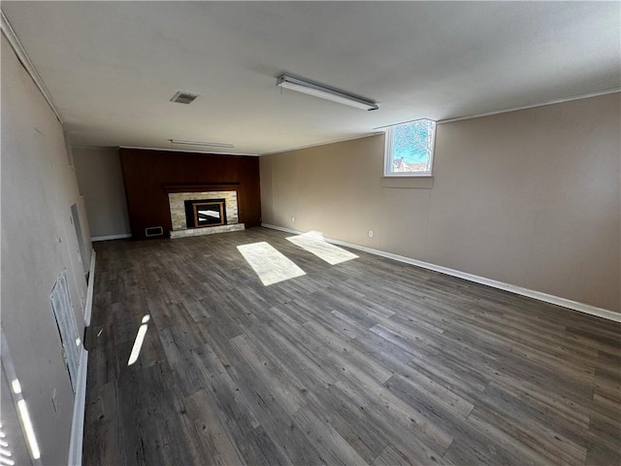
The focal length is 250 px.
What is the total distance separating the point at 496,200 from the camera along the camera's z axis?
3.46m

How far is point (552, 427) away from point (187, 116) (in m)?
4.68

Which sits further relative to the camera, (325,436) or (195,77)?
(195,77)

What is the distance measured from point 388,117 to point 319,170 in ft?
8.62

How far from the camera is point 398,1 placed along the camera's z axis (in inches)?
52.1

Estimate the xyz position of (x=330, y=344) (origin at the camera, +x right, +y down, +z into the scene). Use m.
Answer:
(0.19, 1.06, 2.39)

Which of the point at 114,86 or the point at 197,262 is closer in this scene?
the point at 114,86

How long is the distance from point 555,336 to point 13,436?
3807 mm

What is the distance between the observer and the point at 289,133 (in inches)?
185

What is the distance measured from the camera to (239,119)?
3641mm

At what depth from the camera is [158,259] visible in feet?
16.1

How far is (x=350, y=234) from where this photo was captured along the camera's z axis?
5.68m

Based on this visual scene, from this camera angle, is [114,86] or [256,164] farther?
[256,164]

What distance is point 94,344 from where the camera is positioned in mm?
2375

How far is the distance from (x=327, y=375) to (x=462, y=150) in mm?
3614

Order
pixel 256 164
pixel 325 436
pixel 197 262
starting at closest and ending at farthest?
pixel 325 436 < pixel 197 262 < pixel 256 164

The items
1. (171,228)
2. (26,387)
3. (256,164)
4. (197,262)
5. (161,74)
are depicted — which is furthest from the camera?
(256,164)

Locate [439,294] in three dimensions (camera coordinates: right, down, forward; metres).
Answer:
(1.73, 0.83, 3.38)

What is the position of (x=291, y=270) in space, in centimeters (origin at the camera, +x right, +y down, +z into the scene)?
(-33, 64, 432)

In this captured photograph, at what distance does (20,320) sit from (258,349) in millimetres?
1636

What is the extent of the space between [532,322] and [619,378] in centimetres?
76

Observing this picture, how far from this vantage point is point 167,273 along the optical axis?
4191mm

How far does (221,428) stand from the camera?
1572 mm
